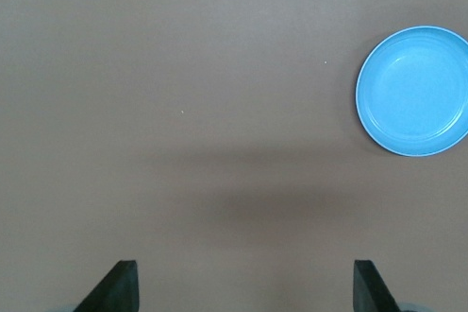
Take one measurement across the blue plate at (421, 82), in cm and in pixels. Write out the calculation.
Actual size ≈ 19.5 cm
Opposite edges: (420, 26), (420, 155)
Size in pixels = 155 − 26 = 129 px
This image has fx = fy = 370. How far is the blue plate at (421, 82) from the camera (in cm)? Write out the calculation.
Distance from the camera = focal length × actual size ÷ size in pixels = 370 × 19.5 ÷ 129 = 55.9 cm
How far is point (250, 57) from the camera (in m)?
0.566
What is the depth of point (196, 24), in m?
0.557
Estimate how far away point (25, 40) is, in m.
0.564
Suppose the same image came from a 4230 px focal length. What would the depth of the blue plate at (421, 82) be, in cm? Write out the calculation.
Distance from the camera = focal length × actual size ÷ size in pixels = 4230 × 19.5 ÷ 129 = 639.4 cm
